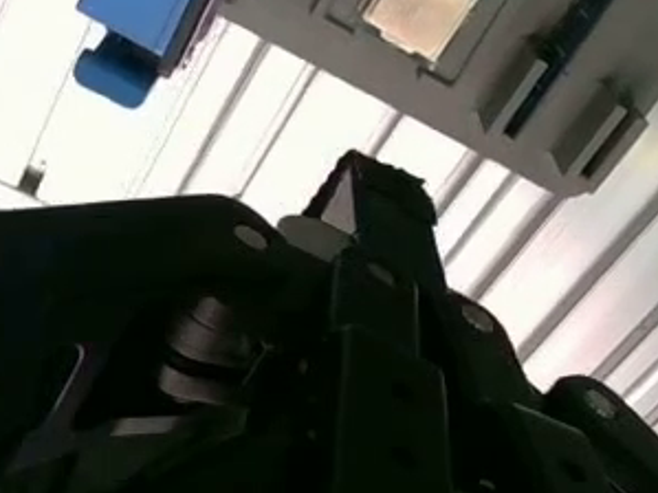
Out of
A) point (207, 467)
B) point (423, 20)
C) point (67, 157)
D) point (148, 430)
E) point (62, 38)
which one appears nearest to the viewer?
point (207, 467)

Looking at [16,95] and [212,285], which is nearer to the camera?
[212,285]

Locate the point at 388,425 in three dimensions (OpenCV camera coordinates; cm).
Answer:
(0.6, 1.8, 8.9)

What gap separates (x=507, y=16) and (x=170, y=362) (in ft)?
0.823

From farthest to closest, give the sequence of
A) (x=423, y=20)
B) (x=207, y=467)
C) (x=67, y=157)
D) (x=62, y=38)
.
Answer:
(x=67, y=157), (x=62, y=38), (x=423, y=20), (x=207, y=467)

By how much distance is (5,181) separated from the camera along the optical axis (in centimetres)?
38.6

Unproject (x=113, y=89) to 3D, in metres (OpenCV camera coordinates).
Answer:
(-0.047, -0.034, 0.190)

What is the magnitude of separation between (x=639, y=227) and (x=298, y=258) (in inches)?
11.76

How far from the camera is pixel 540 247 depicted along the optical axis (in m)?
0.393

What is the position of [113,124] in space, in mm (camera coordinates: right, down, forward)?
(-92, -52, 371)

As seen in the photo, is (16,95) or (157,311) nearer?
(157,311)

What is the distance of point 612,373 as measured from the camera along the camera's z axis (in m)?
0.427

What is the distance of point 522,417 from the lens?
0.105 metres

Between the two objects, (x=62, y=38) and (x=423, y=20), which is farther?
(x=62, y=38)

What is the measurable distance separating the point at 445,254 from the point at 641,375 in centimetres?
12.0

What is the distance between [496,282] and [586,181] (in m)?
0.078

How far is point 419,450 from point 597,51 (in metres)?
0.284

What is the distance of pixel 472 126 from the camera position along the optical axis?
355mm

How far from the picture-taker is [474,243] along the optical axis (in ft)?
1.292

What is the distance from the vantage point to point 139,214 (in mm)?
110

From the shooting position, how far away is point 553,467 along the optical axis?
0.315ft

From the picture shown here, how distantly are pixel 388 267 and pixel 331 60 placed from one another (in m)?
0.227

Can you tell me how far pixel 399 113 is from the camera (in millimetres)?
363
